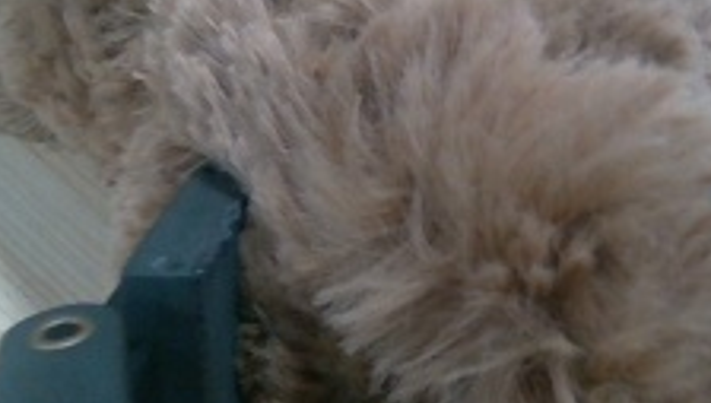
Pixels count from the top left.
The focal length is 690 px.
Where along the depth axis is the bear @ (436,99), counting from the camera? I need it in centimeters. About 7.5 centimeters.
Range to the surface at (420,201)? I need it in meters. About 0.072 meters.
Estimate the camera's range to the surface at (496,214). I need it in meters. About 0.069 meters.
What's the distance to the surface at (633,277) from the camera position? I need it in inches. About 2.6 inches.
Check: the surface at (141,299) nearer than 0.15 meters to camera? Yes.
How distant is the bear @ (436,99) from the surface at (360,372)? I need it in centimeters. About 3.1 centimeters.
